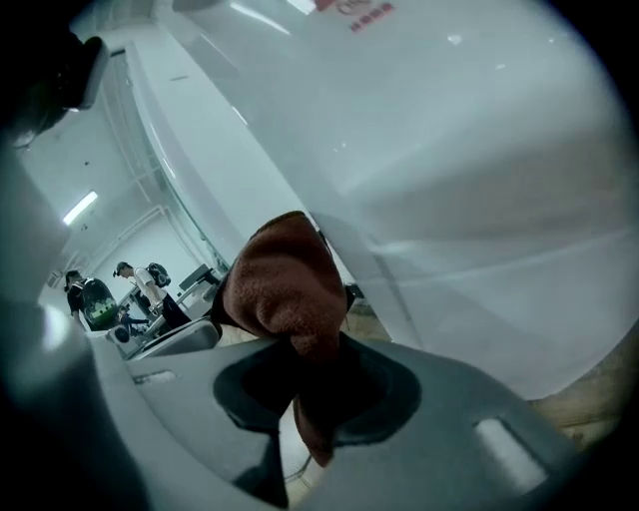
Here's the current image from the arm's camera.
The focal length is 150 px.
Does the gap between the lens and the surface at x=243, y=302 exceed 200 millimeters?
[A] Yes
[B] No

B

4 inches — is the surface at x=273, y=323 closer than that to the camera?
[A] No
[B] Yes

B

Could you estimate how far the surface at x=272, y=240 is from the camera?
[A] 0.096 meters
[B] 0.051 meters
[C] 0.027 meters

A

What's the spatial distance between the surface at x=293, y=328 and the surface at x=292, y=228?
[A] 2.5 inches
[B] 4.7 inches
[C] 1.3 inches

A

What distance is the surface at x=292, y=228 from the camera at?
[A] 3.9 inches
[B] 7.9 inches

A

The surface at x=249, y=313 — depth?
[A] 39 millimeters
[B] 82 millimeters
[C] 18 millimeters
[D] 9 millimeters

B

